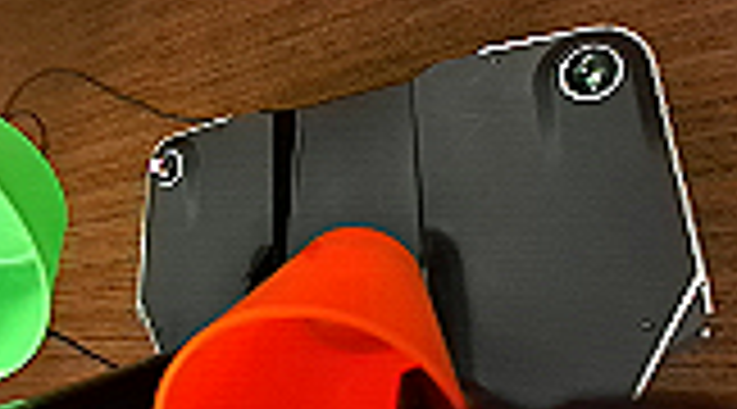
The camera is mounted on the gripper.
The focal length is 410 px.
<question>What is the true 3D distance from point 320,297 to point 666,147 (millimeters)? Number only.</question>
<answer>359</answer>
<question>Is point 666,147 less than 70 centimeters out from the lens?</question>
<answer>yep</answer>
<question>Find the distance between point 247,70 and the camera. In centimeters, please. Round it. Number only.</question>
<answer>86</answer>
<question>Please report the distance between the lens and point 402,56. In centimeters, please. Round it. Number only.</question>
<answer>74</answer>
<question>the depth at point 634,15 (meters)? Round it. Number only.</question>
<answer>0.59</answer>
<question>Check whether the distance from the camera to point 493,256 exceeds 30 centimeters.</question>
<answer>yep</answer>
